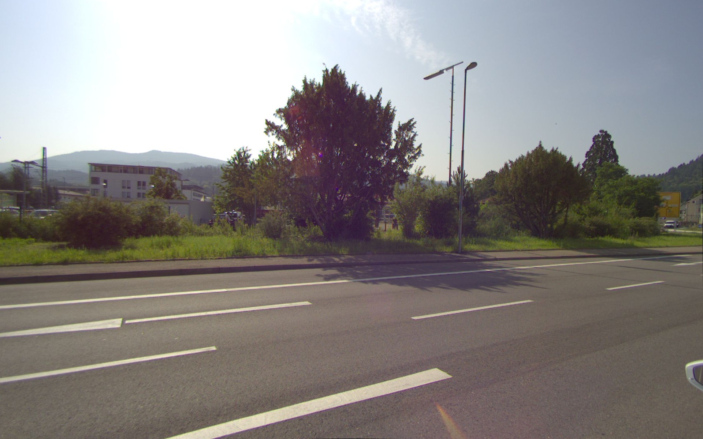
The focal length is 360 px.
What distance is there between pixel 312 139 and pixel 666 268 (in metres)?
13.7

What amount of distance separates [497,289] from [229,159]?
1206 inches

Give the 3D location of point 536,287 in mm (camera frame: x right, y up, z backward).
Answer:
(4366, -1500, -8609)

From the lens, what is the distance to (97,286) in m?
7.75

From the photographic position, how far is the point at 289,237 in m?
16.7

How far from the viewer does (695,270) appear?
12.1 meters

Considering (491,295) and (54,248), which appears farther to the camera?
(54,248)

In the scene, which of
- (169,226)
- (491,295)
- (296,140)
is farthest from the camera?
(296,140)

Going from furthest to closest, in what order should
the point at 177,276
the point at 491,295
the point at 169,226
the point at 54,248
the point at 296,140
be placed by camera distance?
the point at 296,140
the point at 169,226
the point at 54,248
the point at 177,276
the point at 491,295

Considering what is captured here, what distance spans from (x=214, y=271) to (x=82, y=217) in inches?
214

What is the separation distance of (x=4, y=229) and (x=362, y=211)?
14.2 metres

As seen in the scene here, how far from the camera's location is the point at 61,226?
1190cm

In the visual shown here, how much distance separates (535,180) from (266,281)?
62.8 ft

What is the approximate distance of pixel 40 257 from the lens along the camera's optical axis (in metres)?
9.69

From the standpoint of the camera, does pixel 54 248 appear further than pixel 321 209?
No

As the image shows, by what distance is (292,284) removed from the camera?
8334 mm

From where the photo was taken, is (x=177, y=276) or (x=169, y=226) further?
(x=169, y=226)

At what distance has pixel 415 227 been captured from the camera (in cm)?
2096

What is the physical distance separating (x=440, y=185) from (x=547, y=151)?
677 cm

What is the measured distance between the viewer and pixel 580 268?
12226mm

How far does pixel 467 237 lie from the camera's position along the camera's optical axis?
18383mm

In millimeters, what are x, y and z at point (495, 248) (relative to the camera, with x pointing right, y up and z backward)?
(6852, -1227, -17509)

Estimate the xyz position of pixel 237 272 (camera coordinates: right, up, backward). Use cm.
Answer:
(-330, -137, -1019)
